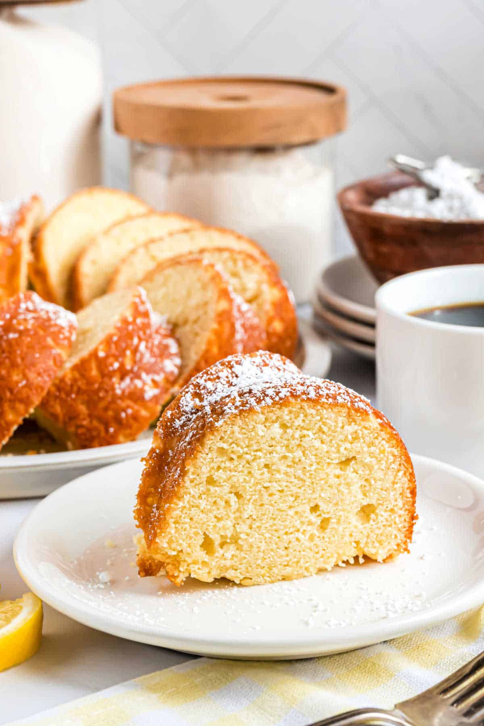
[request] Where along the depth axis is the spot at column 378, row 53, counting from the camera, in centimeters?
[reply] It's about 83.5 cm away.
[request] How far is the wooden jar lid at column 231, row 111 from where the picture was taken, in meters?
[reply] That's 0.687 m.
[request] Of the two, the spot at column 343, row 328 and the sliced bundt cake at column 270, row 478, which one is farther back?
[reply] The spot at column 343, row 328 is farther.
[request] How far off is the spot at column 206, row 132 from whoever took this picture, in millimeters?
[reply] That's 692 mm.
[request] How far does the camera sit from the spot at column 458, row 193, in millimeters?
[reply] I'd say 642 mm.
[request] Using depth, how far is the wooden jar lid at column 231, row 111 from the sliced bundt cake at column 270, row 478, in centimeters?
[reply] Straight line: 27.8 cm.
